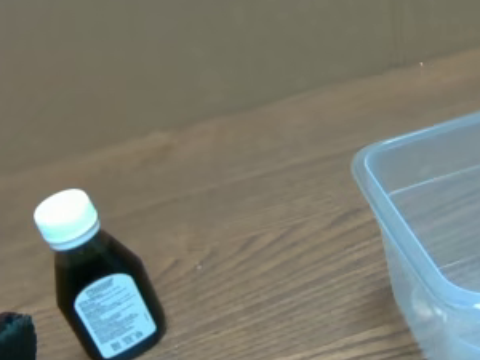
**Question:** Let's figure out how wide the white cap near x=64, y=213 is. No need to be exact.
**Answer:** 0.03 m

